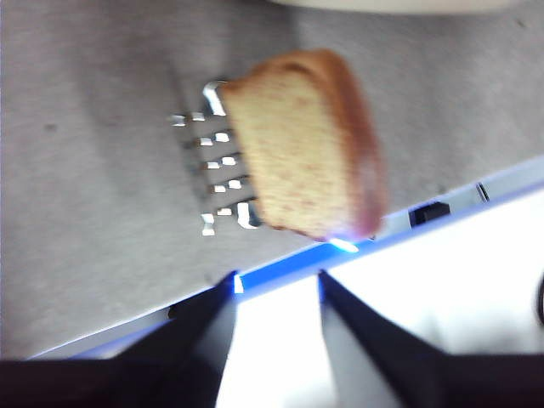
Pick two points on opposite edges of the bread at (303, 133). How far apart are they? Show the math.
True size ≈ 9.9 cm
Endpoints: (278, 56), (338, 237)
Size in pixels = √((338 − 278)² + (237 − 56)²) = 191 px
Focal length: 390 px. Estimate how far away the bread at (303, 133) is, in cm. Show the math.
Depth = focal length × true size / size in pixels = 390 × 9.9 / 191 = 20.2 cm
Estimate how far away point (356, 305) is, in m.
0.104
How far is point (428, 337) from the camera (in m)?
0.379
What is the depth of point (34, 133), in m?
0.265
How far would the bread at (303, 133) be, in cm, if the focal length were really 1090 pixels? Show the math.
Depth = focal length × true size / size in pixels = 1090 × 9.9 / 191 = 56.5 cm
